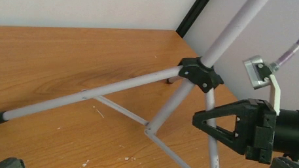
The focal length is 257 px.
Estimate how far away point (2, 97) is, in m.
0.440
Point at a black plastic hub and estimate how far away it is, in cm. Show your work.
Position in the image: (199, 74)
Opposite edges: (180, 61), (217, 86)
Span in the image = √((217 − 180)² + (86 − 61)²) = 45 px
True span ≈ 6.1 cm
Distance from the camera = focal length × true span / span in the image = 257 × 6.1 / 45 = 34.8 cm
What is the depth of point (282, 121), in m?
0.313
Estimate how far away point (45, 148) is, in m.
0.413
